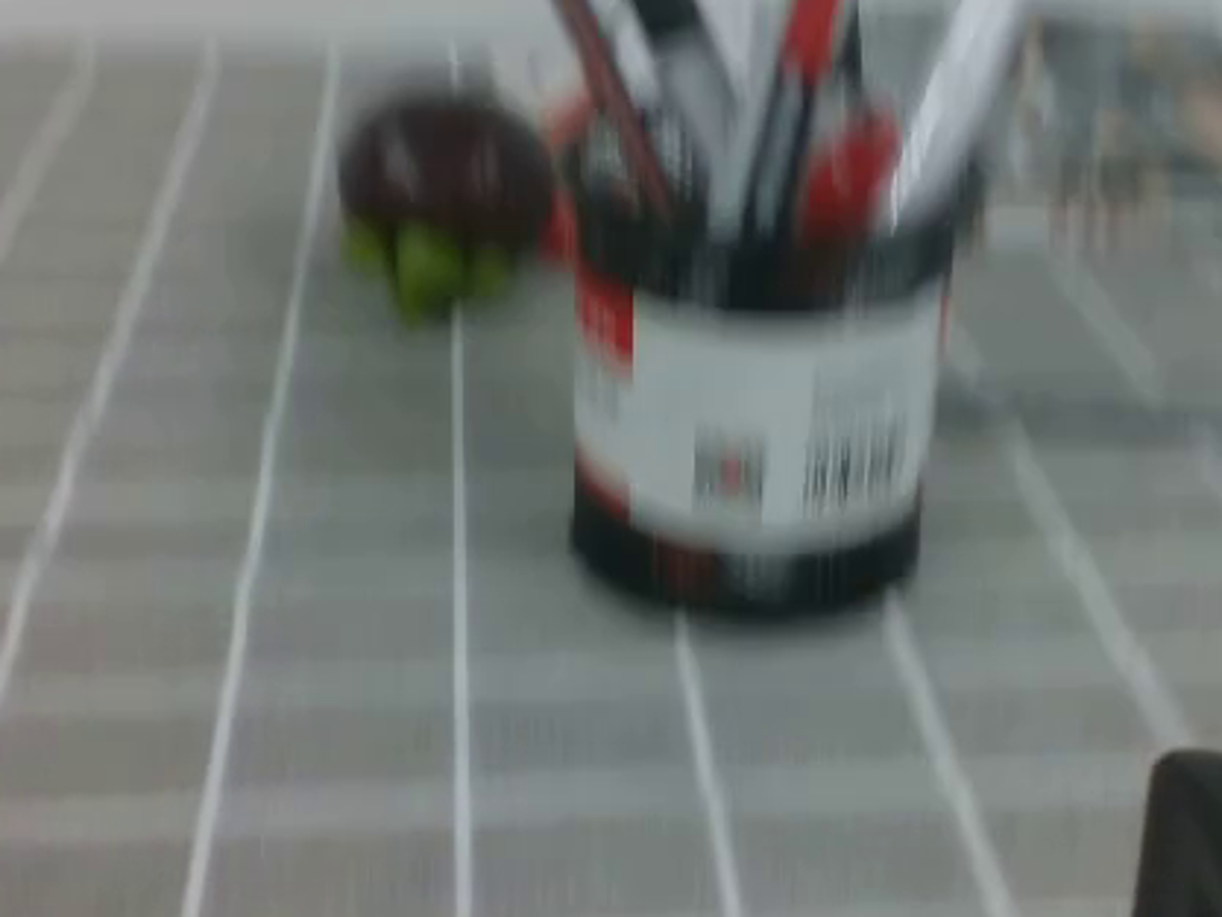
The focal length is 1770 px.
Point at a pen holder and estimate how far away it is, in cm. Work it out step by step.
Position in the image: (754, 382)
Endpoints: (575, 399), (932, 420)
Apparent size = √((932 - 575)² + (420 - 399)²) = 358 px
Physical size ≈ 7.7 cm
Distance from the camera = focal length × physical size / apparent size = 1770 × 7.7 / 358 = 38.1 cm
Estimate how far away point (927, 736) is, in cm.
36.3
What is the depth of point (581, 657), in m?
0.384
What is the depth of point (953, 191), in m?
0.366
